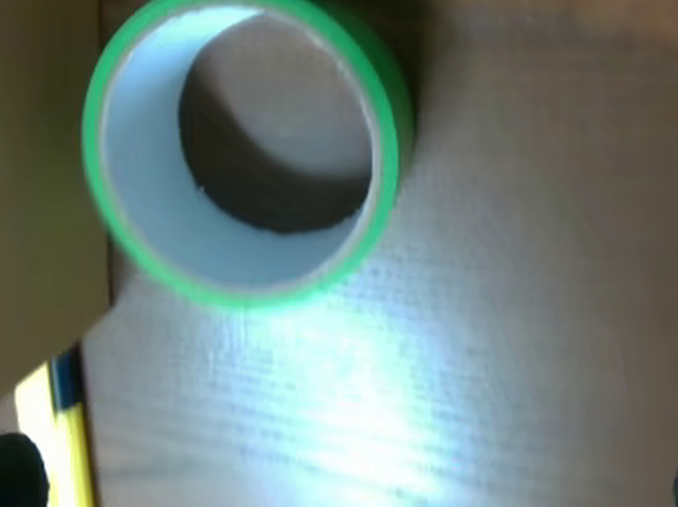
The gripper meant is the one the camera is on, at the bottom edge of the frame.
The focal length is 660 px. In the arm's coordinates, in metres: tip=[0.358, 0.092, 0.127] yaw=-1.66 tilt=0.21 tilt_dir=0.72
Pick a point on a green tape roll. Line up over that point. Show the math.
Green tape roll: pixel (151, 170)
Spot straight below the gripper: (418, 237)
Gap right in the image ≈ -0.085 m
Gap up in the image ≈ 0.025 m
Image right, in the arm's axes = (cos(yaw), sin(yaw)) = (cos(-1.66), sin(-1.66)) = (-0.089, -0.996)
Image up, in the arm's axes = (-sin(yaw), cos(yaw)) = (0.996, -0.089)
Move = gap right × image right + gap up × image up = -0.085 × (-0.089, -0.996) + 0.025 × (0.996, -0.089) = (0.032, 0.082) m
New position = tip + move = (0.358, 0.092) + (0.032, 0.082) = (0.390, 0.174) m
Length of the move = √(0.032² + 0.082²) = 0.088 m
Lined up before the move (within 0.02 m)? 0.088 ≥ 0.02, so no
